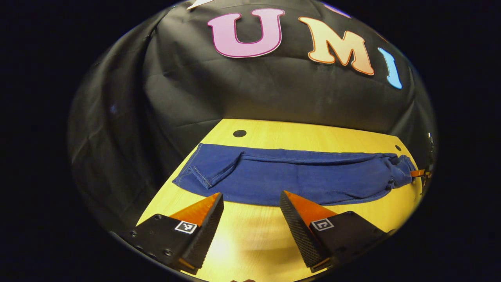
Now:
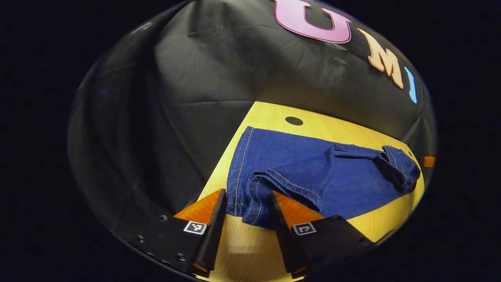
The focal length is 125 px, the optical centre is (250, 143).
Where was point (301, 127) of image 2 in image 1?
[241, 138]
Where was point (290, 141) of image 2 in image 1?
[220, 151]
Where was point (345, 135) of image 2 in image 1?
[285, 139]
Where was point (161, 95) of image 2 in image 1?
[160, 122]
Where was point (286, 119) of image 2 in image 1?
[234, 132]
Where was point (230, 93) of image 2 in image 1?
[201, 116]
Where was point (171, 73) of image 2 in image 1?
[162, 107]
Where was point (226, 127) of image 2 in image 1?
hidden
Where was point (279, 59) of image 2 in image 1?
[225, 86]
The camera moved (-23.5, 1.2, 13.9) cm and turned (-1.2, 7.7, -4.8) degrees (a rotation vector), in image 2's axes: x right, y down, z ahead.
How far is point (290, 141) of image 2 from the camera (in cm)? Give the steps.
Same point in image 1: (220, 151)
Lens distortion: small
Without the rotation = (220, 151) rotated by (1.2, -7.7, 4.8) degrees = (201, 145)
Disparity in x = 201 − 290 = -89 px
Pixels from centre = 201 − 250 = -49 px
Depth = (focal length × move right − pixels from centre × move ahead) / disparity = (125 × (-23.5) − (-49) × 13.9) / (-89) = (-2937.5 − (-681.1)) / (-89) = -2256.4 / (-89) = 25.4 cm
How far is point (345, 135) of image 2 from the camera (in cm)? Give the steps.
Same point in image 1: (285, 139)
Lens distortion: too large to triangulate
Estimated depth ≈ 31.3 cm
